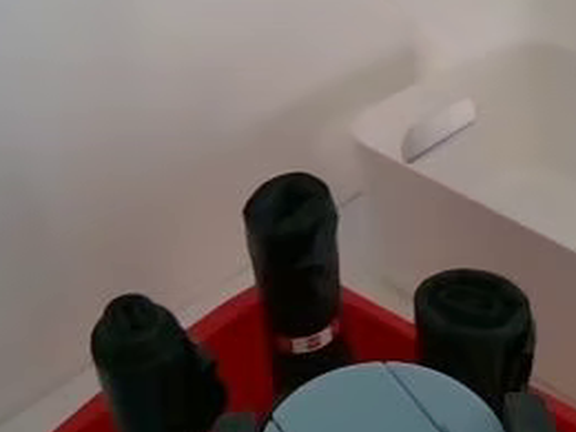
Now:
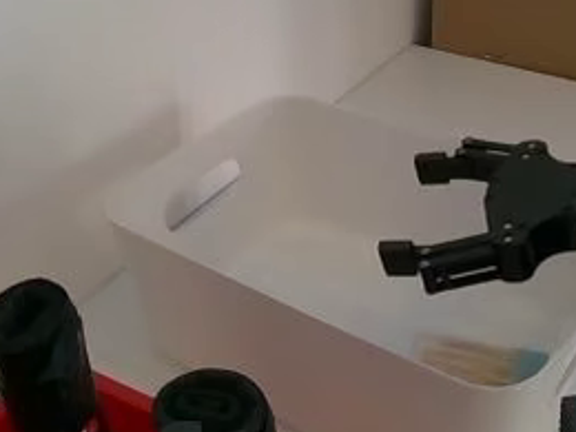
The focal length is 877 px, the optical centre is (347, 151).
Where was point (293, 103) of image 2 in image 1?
[536, 47]
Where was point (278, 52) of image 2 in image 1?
[516, 2]
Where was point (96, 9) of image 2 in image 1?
out of view
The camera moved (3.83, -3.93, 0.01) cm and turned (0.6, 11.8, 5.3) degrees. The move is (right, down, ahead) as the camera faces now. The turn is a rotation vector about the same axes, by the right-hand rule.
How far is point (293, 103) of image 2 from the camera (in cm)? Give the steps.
Same point in image 1: (536, 47)
Lens distortion: small
With the camera's turn undone = (536, 47) rotated by (-0.6, -11.8, -5.3) degrees = (343, 50)
Parallax in y = 50 − 103 = -53 px
Pixels from centre = 50 − 151 = -101 px
Depth = (focal length × move down − pixels from centre × move ahead) / parallax = (877 × (-3.93) − (-101) × 0.01) / (-53) = (-3446.61 − (-1.01)) / (-53) = -3445.6 / (-53) = 65.0 cm
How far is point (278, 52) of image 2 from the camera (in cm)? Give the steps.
Same point in image 1: (516, 2)
Lens distortion: small
With the camera's turn undone = (516, 2) rotated by (-0.6, -11.8, -5.3) degrees = (320, 7)
Parallax in y = 7 − 52 = -45 px
Pixels from centre = 7 − 151 = -144 px
Depth = (focal length × move down − pixels from centre × move ahead) / parallax = (877 × (-3.93) − (-144) × 0.01) / (-45) = (-3446.61 − (-1.44)) / (-45) = -3445.17 / (-45) = 76.6 cm
